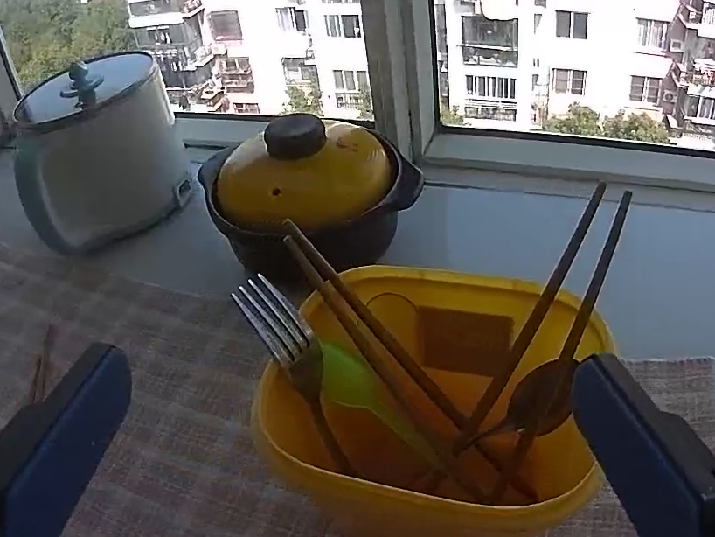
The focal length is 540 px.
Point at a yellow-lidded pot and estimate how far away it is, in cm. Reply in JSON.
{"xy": [308, 189], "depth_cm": 40.4}
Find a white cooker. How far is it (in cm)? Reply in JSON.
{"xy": [98, 154], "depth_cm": 47.2}
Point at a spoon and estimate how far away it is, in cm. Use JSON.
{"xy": [544, 394], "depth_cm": 22.5}
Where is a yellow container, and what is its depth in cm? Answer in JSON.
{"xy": [430, 504], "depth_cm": 16.0}
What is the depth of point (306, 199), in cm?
40.1
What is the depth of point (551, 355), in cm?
24.2
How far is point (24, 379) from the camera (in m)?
0.387
